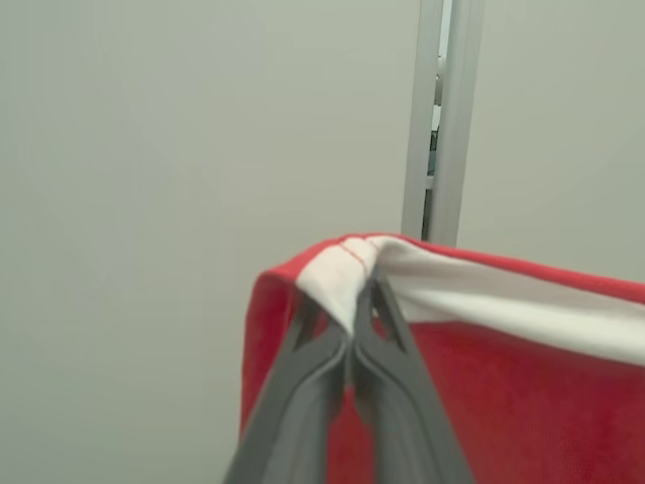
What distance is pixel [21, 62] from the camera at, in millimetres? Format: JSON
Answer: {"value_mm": 409}
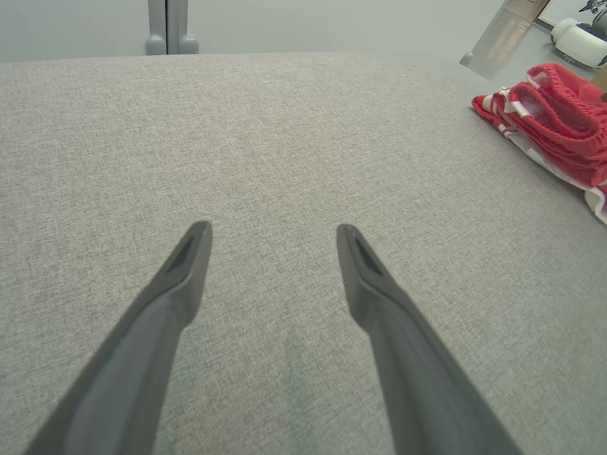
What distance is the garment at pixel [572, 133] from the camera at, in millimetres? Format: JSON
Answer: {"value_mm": 317}
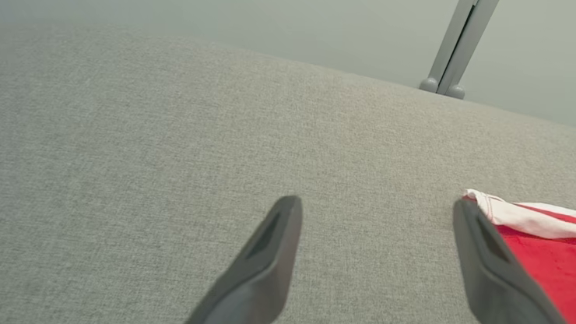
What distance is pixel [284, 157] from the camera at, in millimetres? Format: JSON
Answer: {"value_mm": 316}
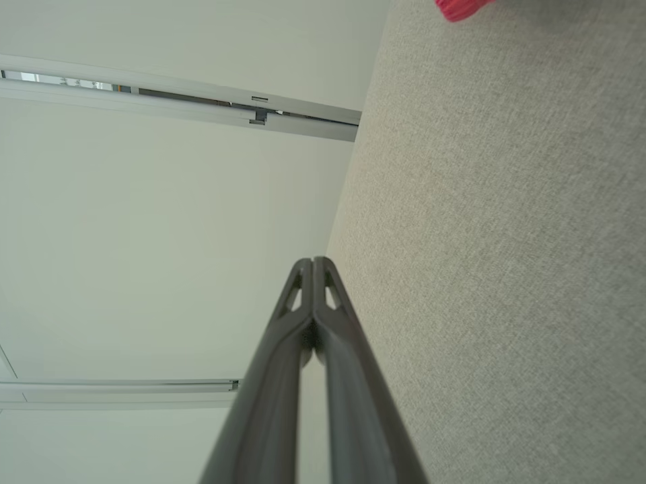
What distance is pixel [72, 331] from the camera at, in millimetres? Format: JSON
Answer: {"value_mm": 1019}
